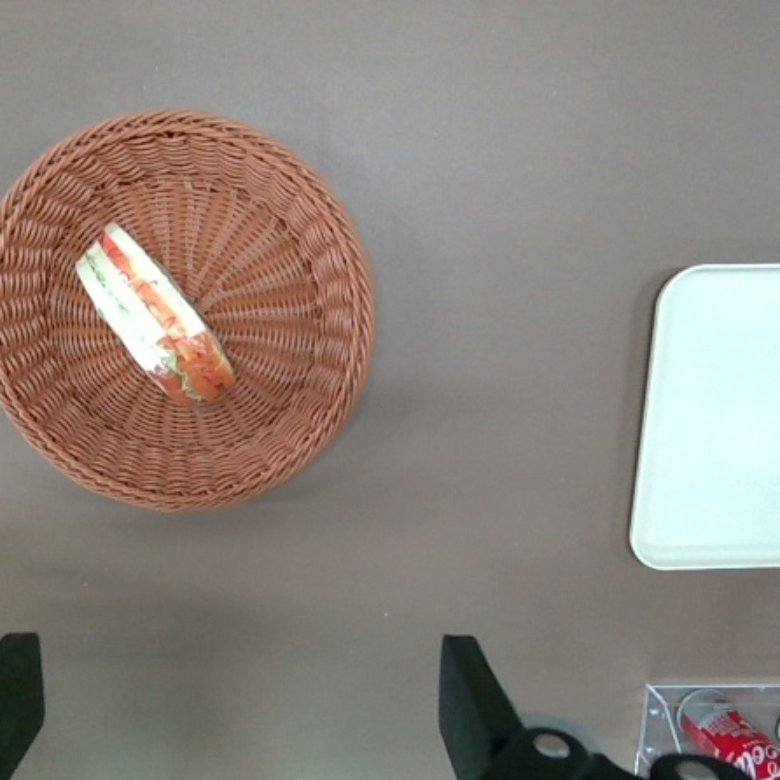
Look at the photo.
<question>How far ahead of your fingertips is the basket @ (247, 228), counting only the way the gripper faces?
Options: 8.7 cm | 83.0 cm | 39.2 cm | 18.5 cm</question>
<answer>39.2 cm</answer>
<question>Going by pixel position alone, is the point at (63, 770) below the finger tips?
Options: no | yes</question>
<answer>yes</answer>
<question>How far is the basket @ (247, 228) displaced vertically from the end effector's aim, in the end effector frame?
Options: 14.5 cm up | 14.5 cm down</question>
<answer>14.5 cm up</answer>
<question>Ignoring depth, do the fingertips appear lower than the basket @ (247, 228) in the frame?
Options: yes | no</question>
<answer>yes</answer>
